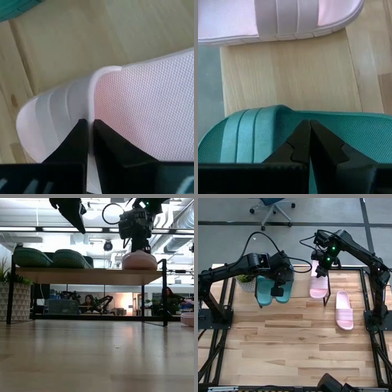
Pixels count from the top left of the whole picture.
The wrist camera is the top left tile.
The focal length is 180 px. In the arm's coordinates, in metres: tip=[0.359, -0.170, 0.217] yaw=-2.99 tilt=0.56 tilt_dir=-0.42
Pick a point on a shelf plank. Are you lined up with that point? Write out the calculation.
Shelf plank: at (61, 48)
Where the gripper would land: (139, 100)
Offset right in the image ≈ -0.161 m
Offset up in the image ≈ 0.106 m
Image right, in the arm's axes = (cos(yaw), sin(yaw)) = (cos(-2.99), sin(-2.99)) = (-0.989, -0.151)
Image up, in the arm's axes = (-sin(yaw), cos(yaw)) = (0.151, -0.989)
Move = offset right * image right + offset up * image up = -0.161 * (-0.989, -0.151) + 0.106 * (0.151, -0.989) = (0.175, -0.081) m
Target = tip + move = (0.359, -0.170) + (0.175, -0.081) = (0.534, -0.251) m
Length of the move = sqrt(0.175^2 + (-0.081)^2) = 0.193 m
Lined up (within 0.02 m)? 0.193 >= 0.02, so no
